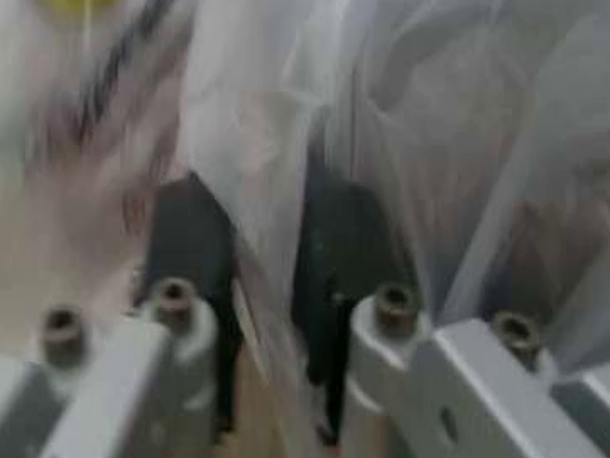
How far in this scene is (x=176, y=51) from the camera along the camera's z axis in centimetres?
38.8

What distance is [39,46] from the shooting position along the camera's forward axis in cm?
29.6

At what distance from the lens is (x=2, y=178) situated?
0.969ft

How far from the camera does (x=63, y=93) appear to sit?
312 millimetres

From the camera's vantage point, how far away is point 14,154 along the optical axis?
0.974 feet

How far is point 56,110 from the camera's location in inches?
12.22

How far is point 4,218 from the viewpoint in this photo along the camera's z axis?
30.2 cm

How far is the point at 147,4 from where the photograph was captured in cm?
36.4
